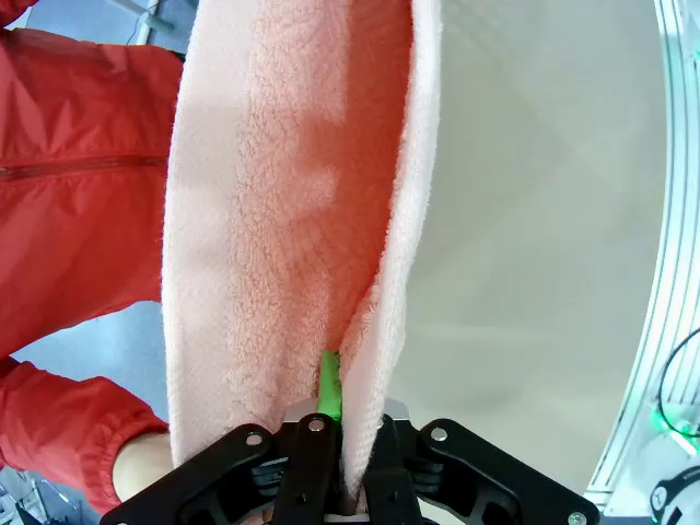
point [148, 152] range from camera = 0.410 m.
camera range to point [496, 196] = 0.421 m.
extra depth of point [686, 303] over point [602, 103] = 0.107 m.
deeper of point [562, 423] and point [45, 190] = Point [562, 423].
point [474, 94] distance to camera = 0.413 m.
